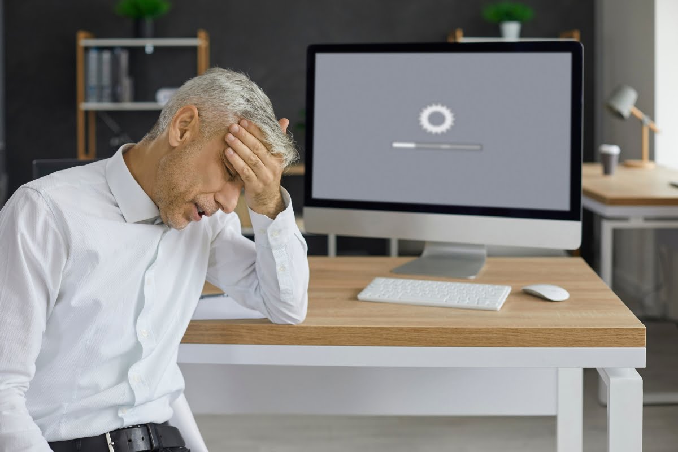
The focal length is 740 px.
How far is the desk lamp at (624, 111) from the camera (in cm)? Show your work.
Edges: (621, 85), (649, 166)
True span ~ 40.8 cm
Apparent span = sqrt((649 - 621)**2 + (166 - 85)**2) = 86 px
Depth = focal length * true span / apparent span = 740 * 40.8 / 86 = 351.1 cm
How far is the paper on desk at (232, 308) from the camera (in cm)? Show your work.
Edges: (191, 317), (264, 316)
True span ~ 13.1 cm
Apparent span = sqrt((264 - 191)**2 + (317 - 316)**2) = 73 px
Depth = focal length * true span / apparent span = 740 * 13.1 / 73 = 132.8 cm
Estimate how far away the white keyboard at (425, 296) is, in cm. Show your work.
Edges: (363, 288), (506, 299)
True span ~ 26.6 cm
Apparent span = sqrt((506 - 363)**2 + (299 - 288)**2) = 143 px
Depth = focal length * true span / apparent span = 740 * 26.6 / 143 = 137.7 cm
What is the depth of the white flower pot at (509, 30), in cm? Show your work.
Edges: (499, 27), (521, 27)
True span ~ 13.8 cm
Apparent span = 521 - 499 = 22 px
Depth = focal length * true span / apparent span = 740 * 13.8 / 22 = 464.2 cm
